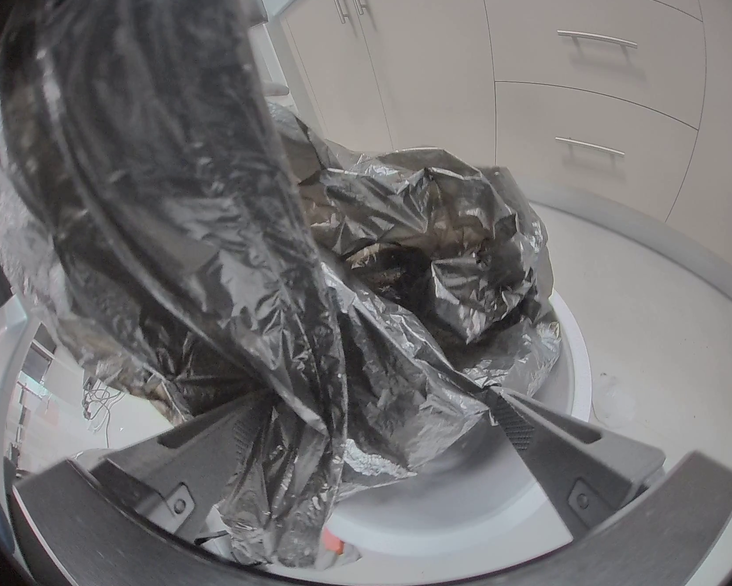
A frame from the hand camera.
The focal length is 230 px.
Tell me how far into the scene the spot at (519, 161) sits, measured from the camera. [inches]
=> Close to 18in.
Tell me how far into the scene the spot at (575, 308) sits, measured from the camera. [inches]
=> Close to 13in.
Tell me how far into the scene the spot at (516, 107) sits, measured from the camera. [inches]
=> Close to 14in.
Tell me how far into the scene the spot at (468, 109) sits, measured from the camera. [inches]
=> Close to 17in.
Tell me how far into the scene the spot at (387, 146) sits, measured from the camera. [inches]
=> Close to 29in.
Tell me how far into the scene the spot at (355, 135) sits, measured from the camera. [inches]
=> Close to 31in.
